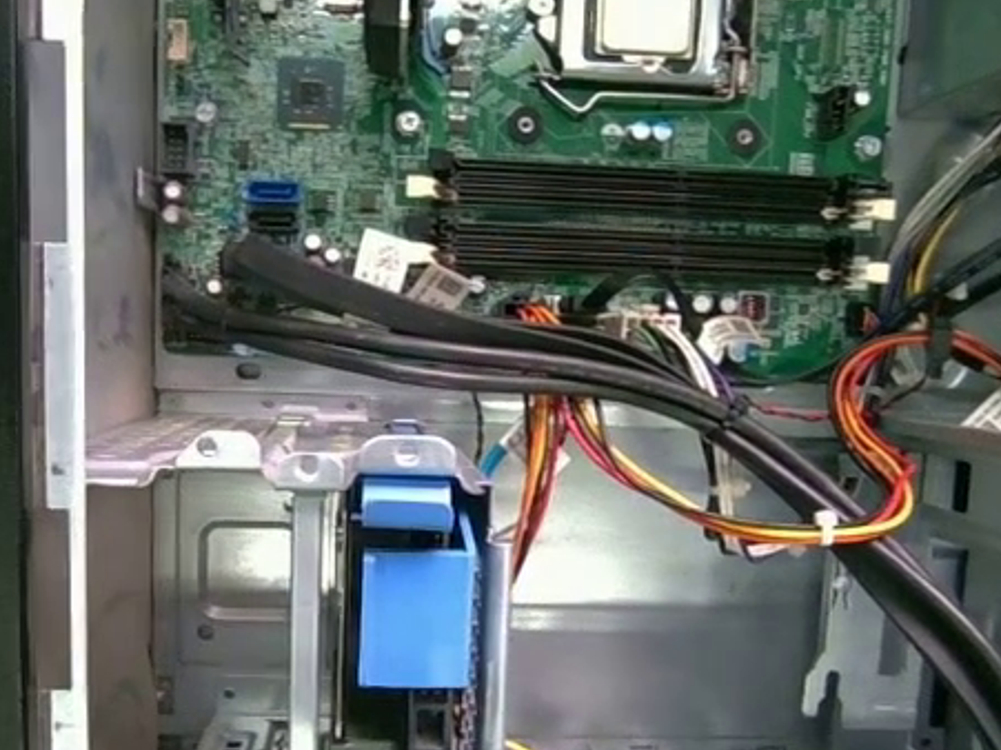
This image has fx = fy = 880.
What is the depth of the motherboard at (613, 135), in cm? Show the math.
True size ~ 24.5 cm
Opposite edges: (159, 129), (885, 140)
Apparent size = sqrt((885 - 159)**2 + (140 - 129)**2) = 726 px
Distance = focal length * true size / apparent size = 880 * 24.5 / 726 = 29.7 cm
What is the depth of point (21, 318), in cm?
14.0
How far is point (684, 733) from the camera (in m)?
0.339
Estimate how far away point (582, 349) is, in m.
0.240
